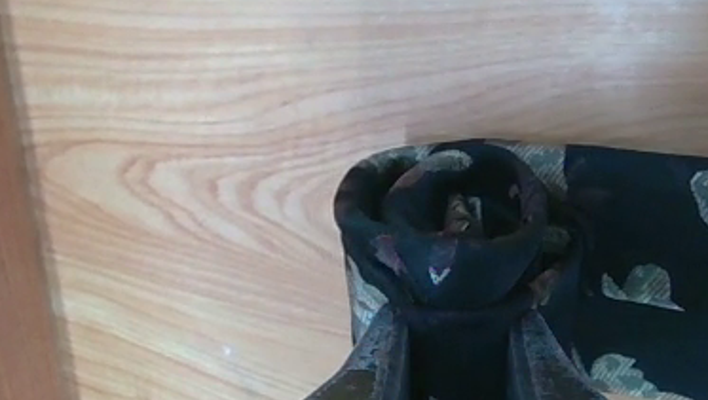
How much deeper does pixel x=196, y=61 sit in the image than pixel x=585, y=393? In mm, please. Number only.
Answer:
108
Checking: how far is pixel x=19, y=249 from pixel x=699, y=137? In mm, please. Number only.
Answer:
198
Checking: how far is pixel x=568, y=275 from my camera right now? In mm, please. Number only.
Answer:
138
